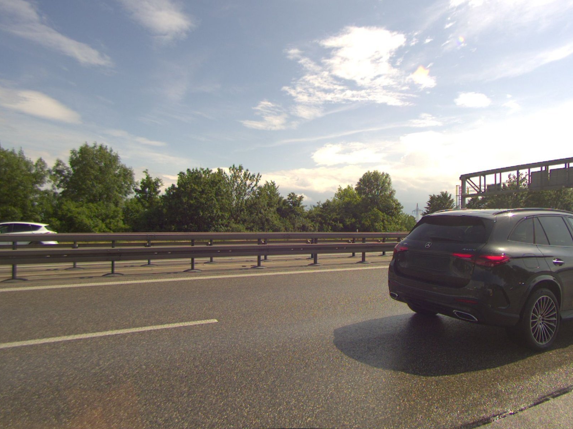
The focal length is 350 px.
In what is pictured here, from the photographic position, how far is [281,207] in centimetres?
4224

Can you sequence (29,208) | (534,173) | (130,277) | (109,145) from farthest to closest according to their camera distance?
1. (534,173)
2. (109,145)
3. (29,208)
4. (130,277)

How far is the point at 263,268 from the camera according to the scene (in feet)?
32.2

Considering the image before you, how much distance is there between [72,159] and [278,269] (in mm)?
31480

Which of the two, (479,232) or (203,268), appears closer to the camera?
(479,232)

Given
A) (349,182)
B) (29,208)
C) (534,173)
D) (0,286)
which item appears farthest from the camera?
(349,182)

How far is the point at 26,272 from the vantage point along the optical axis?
9179 mm

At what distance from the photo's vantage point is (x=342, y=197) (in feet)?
179

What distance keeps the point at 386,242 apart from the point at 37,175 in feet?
113

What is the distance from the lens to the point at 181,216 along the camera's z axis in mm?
32997

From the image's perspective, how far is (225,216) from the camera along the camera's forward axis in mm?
37794

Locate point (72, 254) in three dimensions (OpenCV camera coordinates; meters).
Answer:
(-4.99, 0.89, 8.41)

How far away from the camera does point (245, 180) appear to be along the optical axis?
38.6 m

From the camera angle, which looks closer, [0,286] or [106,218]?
[0,286]

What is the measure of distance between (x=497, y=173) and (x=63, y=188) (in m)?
47.4

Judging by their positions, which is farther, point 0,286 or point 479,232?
point 0,286

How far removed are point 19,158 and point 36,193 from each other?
10.3 ft

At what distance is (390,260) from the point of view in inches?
176

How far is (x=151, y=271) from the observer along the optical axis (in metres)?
9.28

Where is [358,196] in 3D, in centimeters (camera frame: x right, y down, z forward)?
(1120, -275, 5450)

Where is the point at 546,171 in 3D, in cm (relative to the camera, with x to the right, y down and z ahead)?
(2820, -443, 3734)

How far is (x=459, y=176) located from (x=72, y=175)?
44.9 meters

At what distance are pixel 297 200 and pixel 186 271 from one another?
34304mm
